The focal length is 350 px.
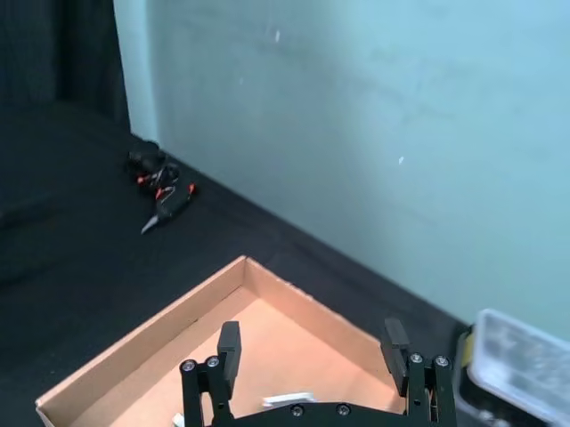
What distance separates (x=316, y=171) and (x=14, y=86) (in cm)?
61.0

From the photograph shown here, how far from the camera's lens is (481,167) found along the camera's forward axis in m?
0.557

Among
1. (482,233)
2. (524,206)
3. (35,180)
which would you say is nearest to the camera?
(35,180)

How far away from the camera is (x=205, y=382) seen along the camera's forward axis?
0.439ft

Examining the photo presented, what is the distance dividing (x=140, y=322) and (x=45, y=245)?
15.2cm

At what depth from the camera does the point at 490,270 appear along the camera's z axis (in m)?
0.612

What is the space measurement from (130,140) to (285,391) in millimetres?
490

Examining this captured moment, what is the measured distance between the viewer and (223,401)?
120mm

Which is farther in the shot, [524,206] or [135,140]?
[135,140]

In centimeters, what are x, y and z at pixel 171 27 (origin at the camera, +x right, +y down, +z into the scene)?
(-27.6, -45.9, 85.2)

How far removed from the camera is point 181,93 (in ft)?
3.028

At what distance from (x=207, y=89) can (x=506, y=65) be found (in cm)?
63.0

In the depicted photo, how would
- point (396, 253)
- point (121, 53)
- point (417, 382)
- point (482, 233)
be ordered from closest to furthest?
point (417, 382) → point (482, 233) → point (396, 253) → point (121, 53)

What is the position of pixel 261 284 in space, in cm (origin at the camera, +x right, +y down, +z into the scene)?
(-2.3, 7.2, 35.8)

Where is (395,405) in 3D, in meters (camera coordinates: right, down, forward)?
(0.095, 0.164, 0.298)

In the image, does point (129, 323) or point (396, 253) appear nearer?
point (129, 323)

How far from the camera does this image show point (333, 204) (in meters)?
0.762

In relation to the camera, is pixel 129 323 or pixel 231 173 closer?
pixel 129 323

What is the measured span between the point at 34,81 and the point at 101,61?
0.175 m

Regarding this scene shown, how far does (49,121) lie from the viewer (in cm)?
60.7

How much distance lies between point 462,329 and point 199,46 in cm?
78.8

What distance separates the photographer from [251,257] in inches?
16.45

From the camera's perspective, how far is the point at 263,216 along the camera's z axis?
0.486 meters
